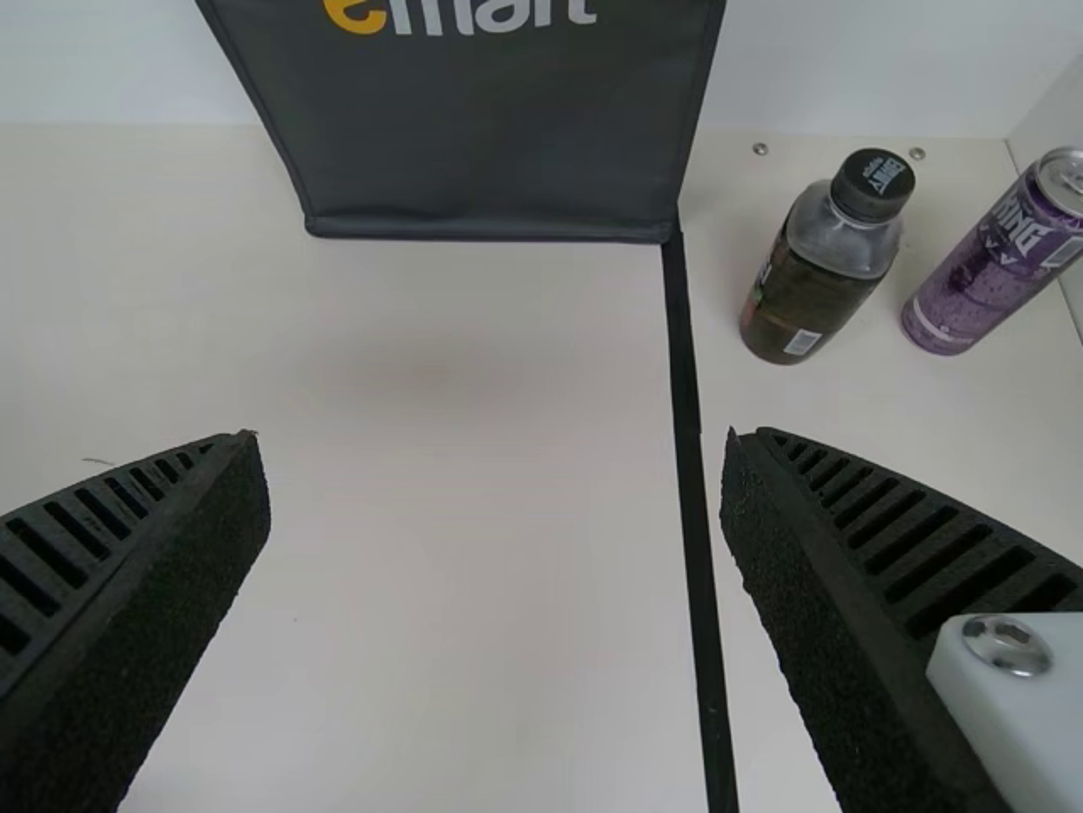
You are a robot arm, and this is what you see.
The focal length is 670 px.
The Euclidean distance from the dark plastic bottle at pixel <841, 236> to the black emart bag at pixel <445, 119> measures 26 cm.
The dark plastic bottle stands 17 cm high.
